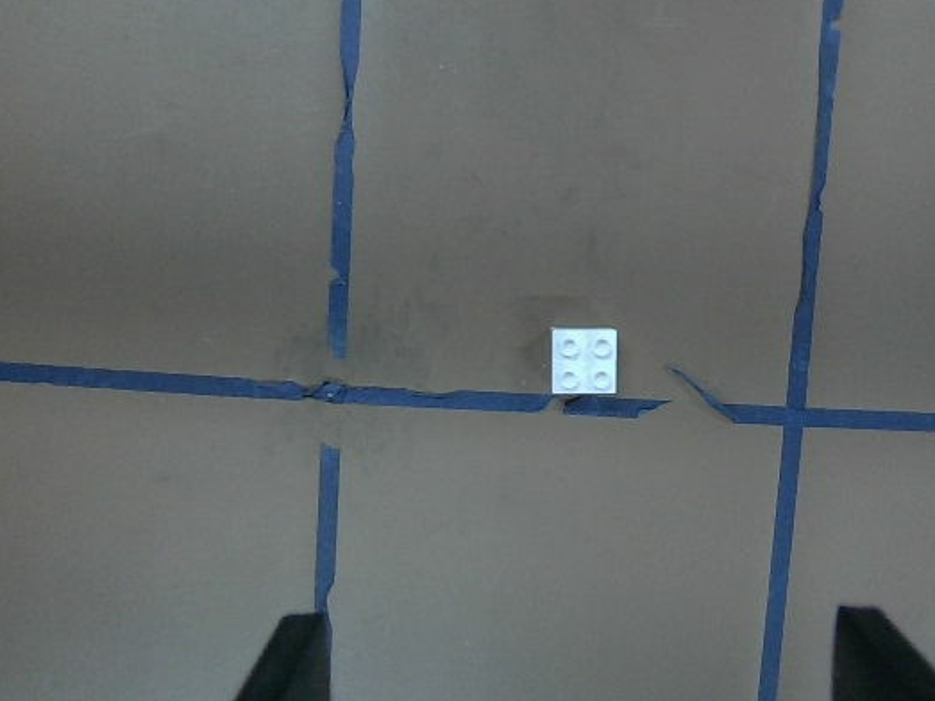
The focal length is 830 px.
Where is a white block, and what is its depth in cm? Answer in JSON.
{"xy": [585, 353], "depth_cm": 40.8}
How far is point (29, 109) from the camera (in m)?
0.413
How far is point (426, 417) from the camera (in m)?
0.430
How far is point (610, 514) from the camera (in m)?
0.437
